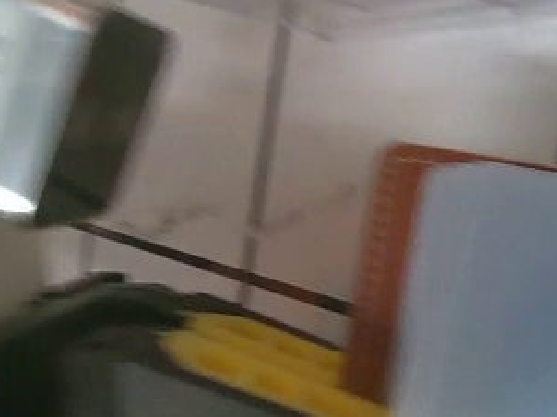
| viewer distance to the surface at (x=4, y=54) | 129 mm |
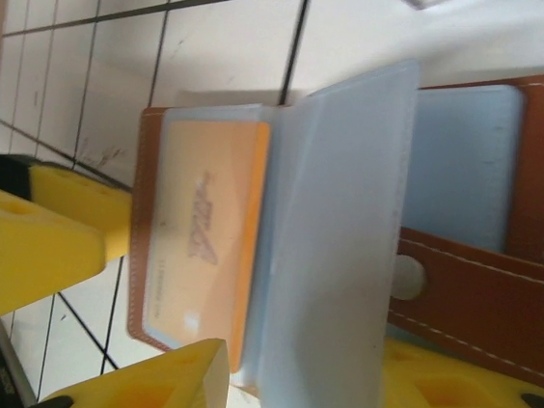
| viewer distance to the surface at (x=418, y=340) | 88 mm |
